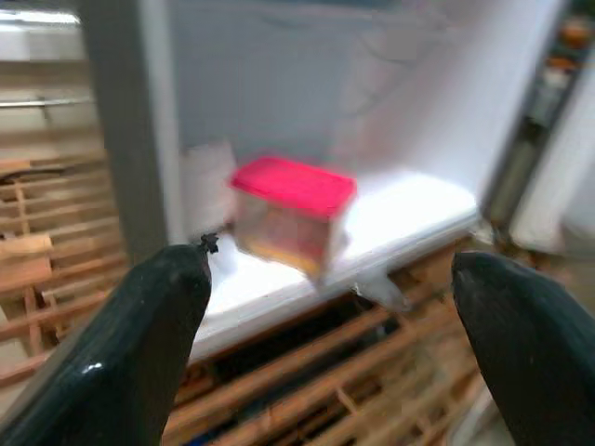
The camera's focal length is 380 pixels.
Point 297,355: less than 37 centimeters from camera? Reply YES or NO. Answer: YES
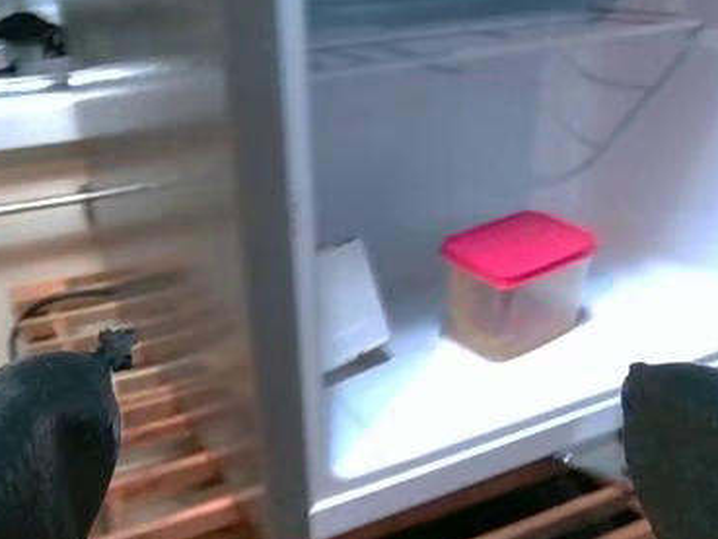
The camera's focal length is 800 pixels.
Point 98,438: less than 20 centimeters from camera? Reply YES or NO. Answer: YES
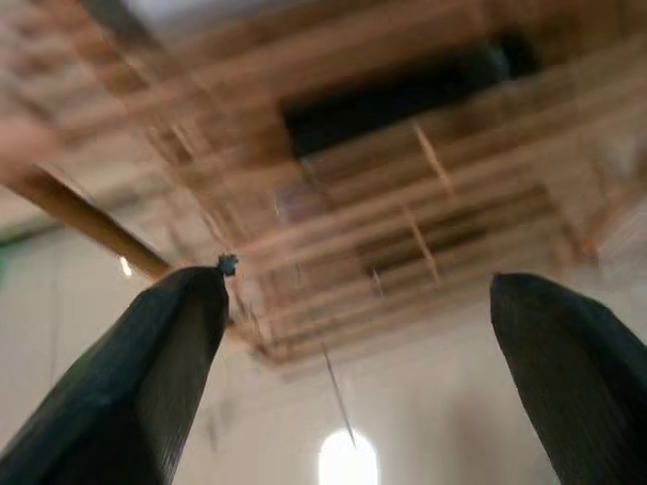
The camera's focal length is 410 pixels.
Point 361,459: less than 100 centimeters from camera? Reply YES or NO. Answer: YES
